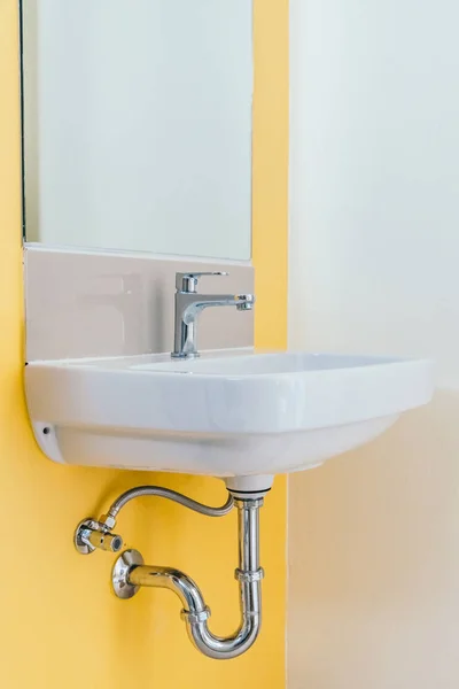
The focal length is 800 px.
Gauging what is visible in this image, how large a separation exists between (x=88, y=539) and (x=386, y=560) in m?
0.67

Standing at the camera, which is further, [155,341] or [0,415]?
[155,341]

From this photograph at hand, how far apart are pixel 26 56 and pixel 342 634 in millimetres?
1155

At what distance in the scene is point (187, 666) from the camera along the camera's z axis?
1.27 metres

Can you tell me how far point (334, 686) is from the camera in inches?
60.8

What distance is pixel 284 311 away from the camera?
61.7 inches

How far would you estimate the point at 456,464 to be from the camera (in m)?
1.41

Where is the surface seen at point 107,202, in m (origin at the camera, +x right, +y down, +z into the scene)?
(-0.17, -0.20, 1.13)

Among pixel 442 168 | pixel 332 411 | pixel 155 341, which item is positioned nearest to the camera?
pixel 332 411

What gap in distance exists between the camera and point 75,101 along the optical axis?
3.49ft

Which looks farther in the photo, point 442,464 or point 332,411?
point 442,464

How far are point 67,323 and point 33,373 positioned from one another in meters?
0.10

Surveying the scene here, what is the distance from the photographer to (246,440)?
2.82 feet

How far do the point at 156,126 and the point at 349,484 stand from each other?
2.42 feet

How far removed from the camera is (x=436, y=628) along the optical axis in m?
1.44

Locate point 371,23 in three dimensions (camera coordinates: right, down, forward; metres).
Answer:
(0.26, -0.59, 1.49)

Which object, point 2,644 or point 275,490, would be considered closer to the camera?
point 2,644

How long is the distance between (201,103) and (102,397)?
2.21 ft

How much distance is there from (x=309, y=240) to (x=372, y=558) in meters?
0.61

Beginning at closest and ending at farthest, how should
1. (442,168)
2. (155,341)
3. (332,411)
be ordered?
(332,411) < (155,341) < (442,168)

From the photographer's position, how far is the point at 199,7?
136 centimetres

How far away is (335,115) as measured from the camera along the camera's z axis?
153 cm

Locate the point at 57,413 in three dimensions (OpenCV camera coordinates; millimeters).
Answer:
(-196, 79, 919)
